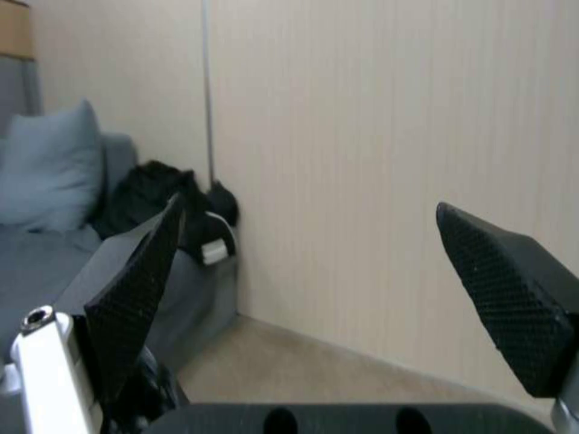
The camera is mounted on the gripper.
Relative to the camera, is the spot at pixel 29,139 farther off than the spot at pixel 485,131? Reply YES or NO.
YES
camera to the spot at pixel 208,67 distance pls
In cm, please.
108.3 cm
Report the depth value at the spot at pixel 151,71. In cm, please.
121.5 cm
